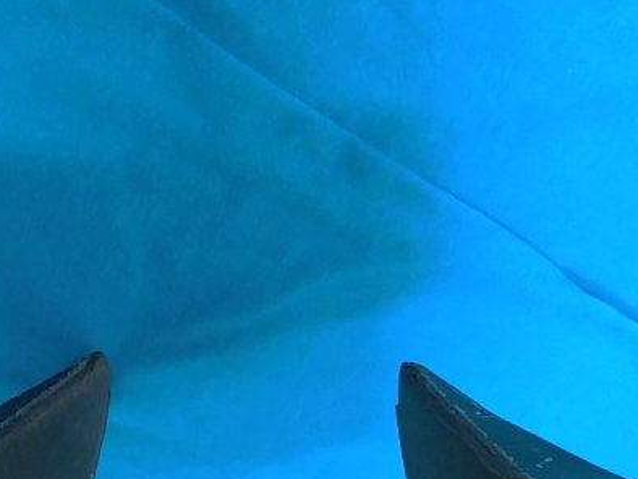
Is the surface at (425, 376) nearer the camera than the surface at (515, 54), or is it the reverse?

The surface at (425, 376)

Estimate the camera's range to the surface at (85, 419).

12.7 centimeters

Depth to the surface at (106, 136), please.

13.0 centimeters

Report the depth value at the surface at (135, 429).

16.2 centimeters

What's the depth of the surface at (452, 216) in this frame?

17.5 centimeters

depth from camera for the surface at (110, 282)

14.2 centimeters

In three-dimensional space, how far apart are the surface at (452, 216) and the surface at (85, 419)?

10.7 centimeters

